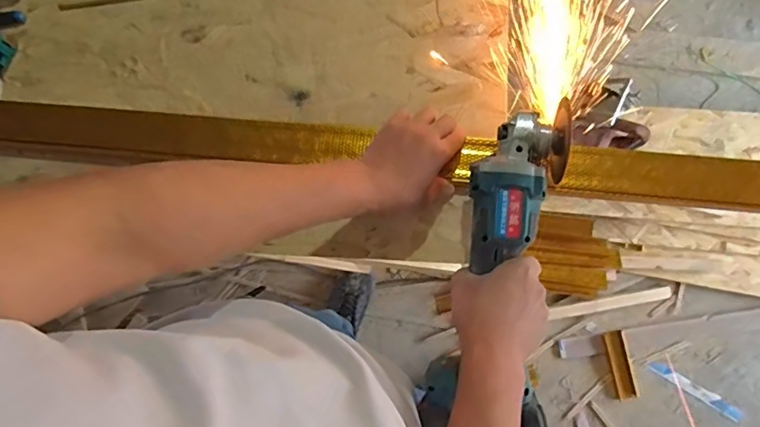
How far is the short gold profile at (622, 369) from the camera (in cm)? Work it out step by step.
Endpoints: (612, 330), (628, 399)
Real size ≈ 17.5 cm
Apparent size = sqrt((628 - 612)^2 + (399 - 330)^2) = 71 px
Focal length ≈ 500 px
Distance = focal length * real size / apparent size = 500 * 17.5 / 71 = 123.2 cm
